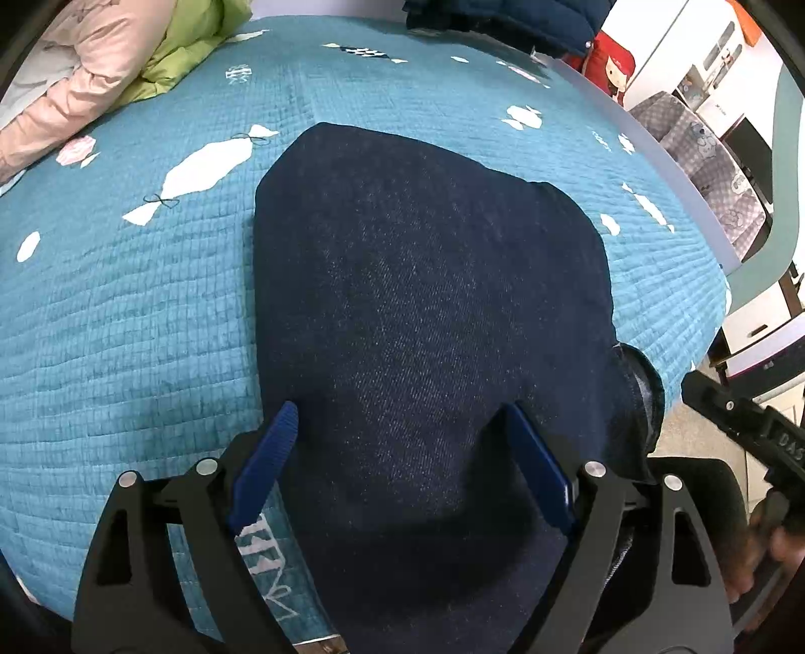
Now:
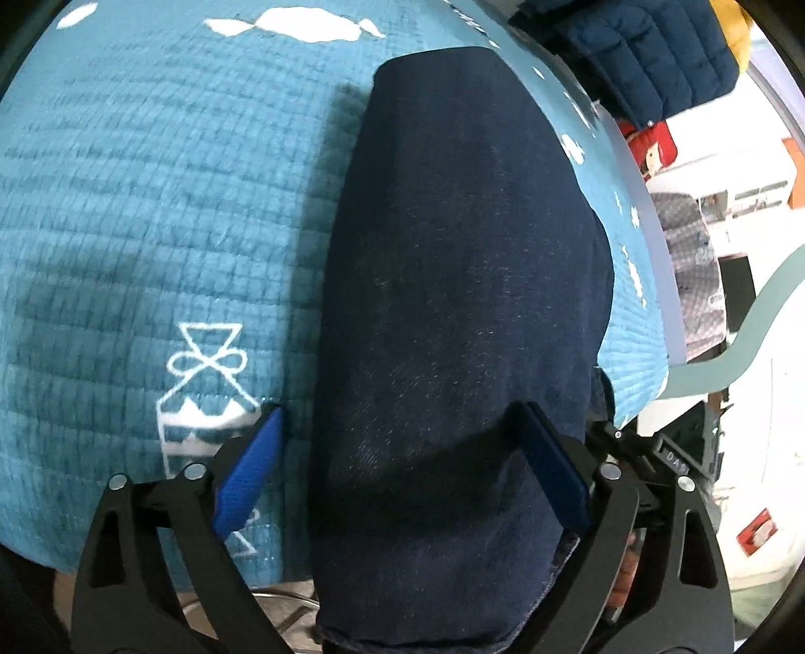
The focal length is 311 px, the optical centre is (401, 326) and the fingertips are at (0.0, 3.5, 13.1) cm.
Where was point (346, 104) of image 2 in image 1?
[255, 237]
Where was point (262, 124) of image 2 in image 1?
[195, 300]
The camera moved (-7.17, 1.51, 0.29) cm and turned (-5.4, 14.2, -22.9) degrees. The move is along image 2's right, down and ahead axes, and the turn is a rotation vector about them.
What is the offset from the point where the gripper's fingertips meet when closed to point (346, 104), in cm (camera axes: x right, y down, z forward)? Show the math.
Same point in image 1: (255, 237)
Lens distortion: significant, but it mostly cancels in the depth
Without the rotation = (255, 237) rotated by (5.4, -14.2, 22.9) degrees = (205, 111)
Parallax in x = 205 - 346 = -141 px
Pixels from centre = 205 - 401 = -196 px
Depth = (focal length · move right - pixels from centre · move ahead) / parallax = (311 · (-7.17) - (-196) · 0.29) / (-141) = (-2229.87 - (-56.84)) / (-141) = -2173.03 / (-141) = 15.4 cm
Right of the camera ≈ -3.4 cm
Down from the camera ≈ -13.7 cm
Offset = (right, down, depth) - fingertips = (-3.4, -13.7, 15.4) - (0.0, 3.5, 13.1) = (-3.4, -17.2, 2.3) cm
Between the fingers? no
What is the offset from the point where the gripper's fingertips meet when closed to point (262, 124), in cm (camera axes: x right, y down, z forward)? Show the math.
Same point in image 1: (195, 300)
Lens distortion: too large to triangulate
Depth by eye ≈ 11.6 cm
Right of the camera ≈ -6.8 cm
Down from the camera ≈ -9.8 cm
Offset = (right, down, depth) - fingertips = (-6.8, -9.8, 11.6) - (0.0, 3.5, 13.1) = (-6.8, -13.3, -1.5) cm
Between the fingers? no
